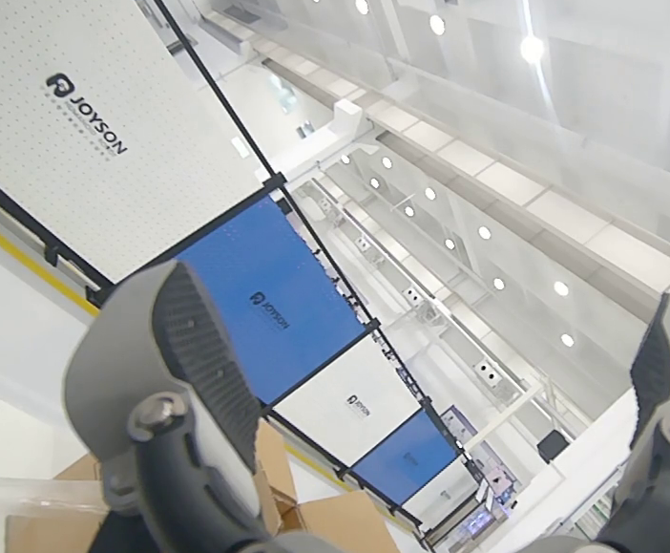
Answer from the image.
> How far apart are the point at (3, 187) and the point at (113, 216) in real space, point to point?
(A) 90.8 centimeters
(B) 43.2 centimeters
B
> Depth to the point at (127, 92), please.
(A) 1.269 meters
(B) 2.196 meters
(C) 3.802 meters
B
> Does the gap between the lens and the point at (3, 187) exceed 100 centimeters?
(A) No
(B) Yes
B
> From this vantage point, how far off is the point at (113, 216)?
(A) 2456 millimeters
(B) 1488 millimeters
A
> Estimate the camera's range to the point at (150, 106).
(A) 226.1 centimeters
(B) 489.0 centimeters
A
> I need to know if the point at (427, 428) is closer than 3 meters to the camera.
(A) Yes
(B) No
B
